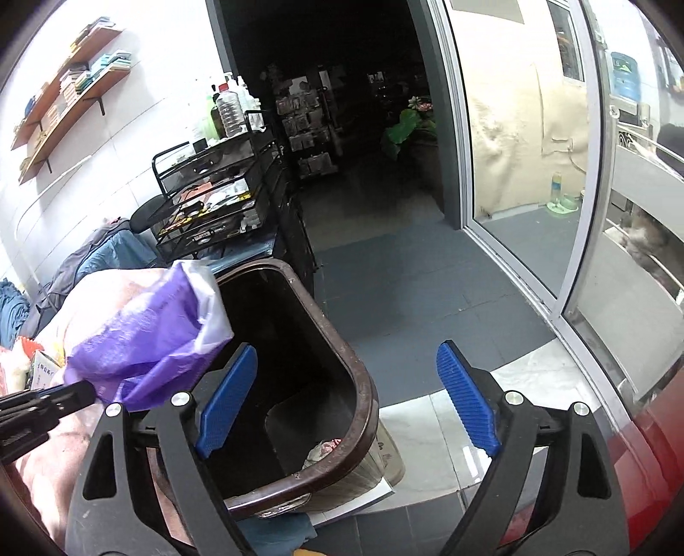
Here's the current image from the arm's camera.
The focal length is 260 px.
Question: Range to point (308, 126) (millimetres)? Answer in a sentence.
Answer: Point (308, 126) has a depth from the camera of 2737mm.

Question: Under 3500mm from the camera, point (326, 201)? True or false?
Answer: True.

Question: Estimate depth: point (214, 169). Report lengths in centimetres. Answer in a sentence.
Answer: Seen from the camera, point (214, 169) lies at a depth of 66.0cm.

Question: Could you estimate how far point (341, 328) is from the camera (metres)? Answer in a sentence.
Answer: The estimated depth of point (341, 328) from the camera is 1.116m.

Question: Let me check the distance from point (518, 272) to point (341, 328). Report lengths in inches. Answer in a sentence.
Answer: A straight line from point (518, 272) to point (341, 328) would be 33.8in long.

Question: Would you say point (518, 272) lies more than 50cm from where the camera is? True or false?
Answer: True.

